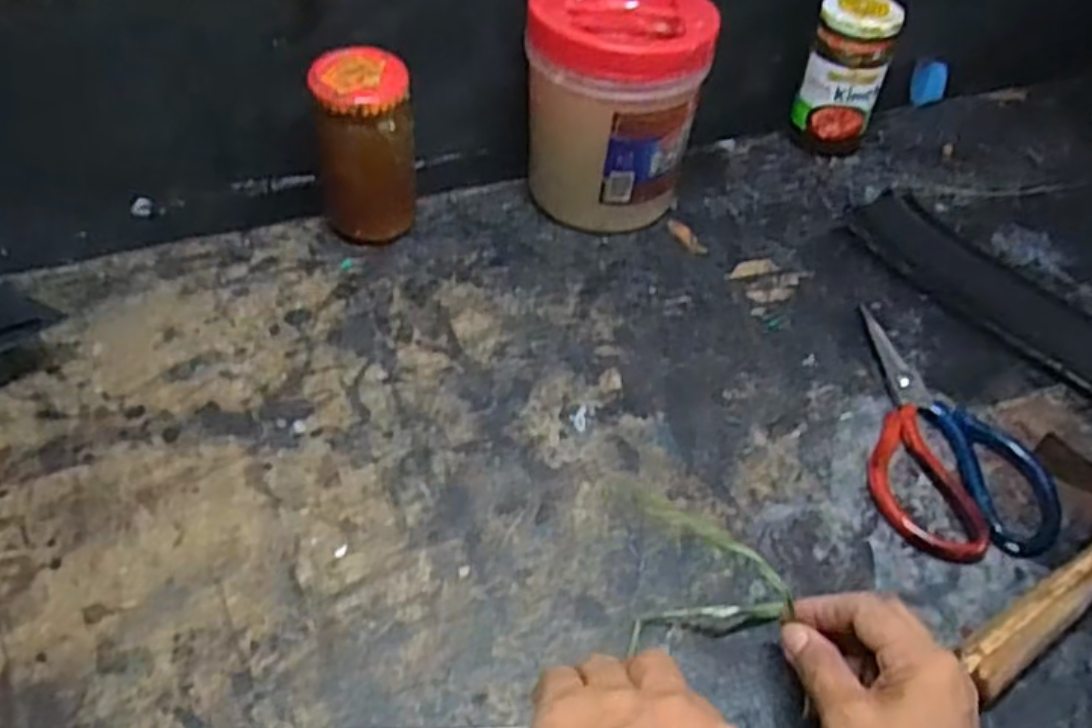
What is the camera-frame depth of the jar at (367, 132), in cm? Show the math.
Edge pixels: (355, 45), (372, 244)
Physical size parallel to the image plane ≈ 13.1 cm
Size in pixels = √((372 − 355)² + (244 − 45)²) = 200 px
Focal length ≈ 880 px
Distance = focal length × physical size ÷ size in pixels = 880 × 13.1 ÷ 200 = 57.6 cm
